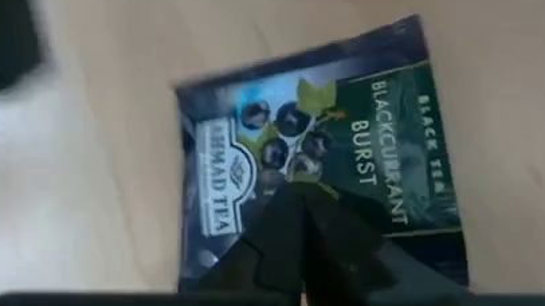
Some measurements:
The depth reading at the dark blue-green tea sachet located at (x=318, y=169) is 12 centimeters.
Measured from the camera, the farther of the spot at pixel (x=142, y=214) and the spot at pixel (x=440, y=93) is the spot at pixel (x=142, y=214).
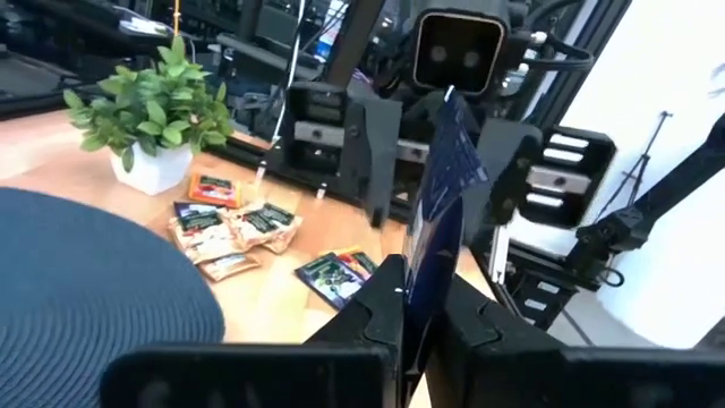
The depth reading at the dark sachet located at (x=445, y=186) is 7 centimeters.
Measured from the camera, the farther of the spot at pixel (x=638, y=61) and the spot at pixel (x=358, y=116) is the spot at pixel (x=638, y=61).
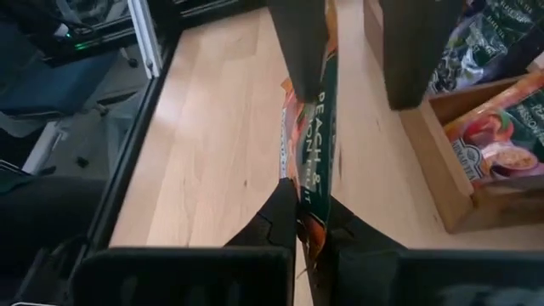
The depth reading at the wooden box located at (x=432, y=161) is 20 centimeters.
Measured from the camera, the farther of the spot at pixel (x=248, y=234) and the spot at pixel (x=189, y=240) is the spot at pixel (x=189, y=240).
